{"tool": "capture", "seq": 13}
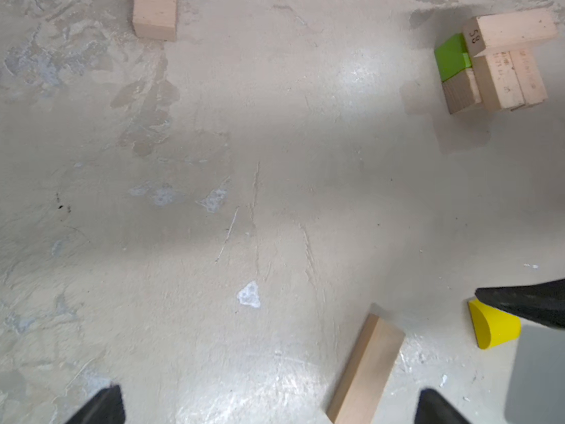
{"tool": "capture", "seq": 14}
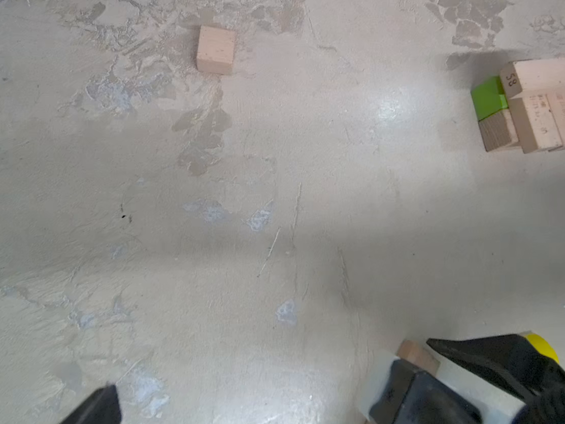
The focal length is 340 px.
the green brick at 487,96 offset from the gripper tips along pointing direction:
24.9 cm
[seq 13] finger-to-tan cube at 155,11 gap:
23.9 cm
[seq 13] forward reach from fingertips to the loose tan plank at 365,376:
9.6 cm
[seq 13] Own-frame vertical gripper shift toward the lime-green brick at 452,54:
up
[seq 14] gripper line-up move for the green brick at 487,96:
right 20.5 cm; up 1.0 cm
